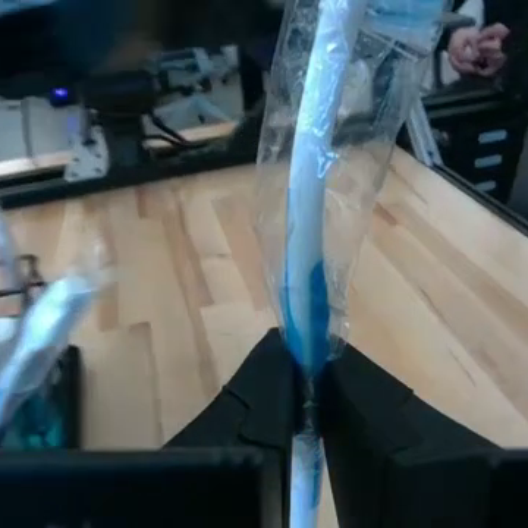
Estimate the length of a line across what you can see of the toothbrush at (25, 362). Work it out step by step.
Actual size ≈ 1.4 cm
Edge pixels: (12, 354), (46, 374)
Size in pixels = √((46 − 12)² + (374 − 354)²) = 39 px
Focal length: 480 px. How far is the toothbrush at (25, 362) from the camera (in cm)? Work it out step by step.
Depth = focal length × actual size / size in pixels = 480 × 1.4 / 39 = 17.2 cm
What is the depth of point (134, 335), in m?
0.369
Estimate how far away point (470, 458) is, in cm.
4.1
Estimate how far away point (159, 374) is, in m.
0.335
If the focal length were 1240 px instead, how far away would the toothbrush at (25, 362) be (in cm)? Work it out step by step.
Depth = focal length × actual size / size in pixels = 1240 × 1.4 / 39 = 44.5 cm
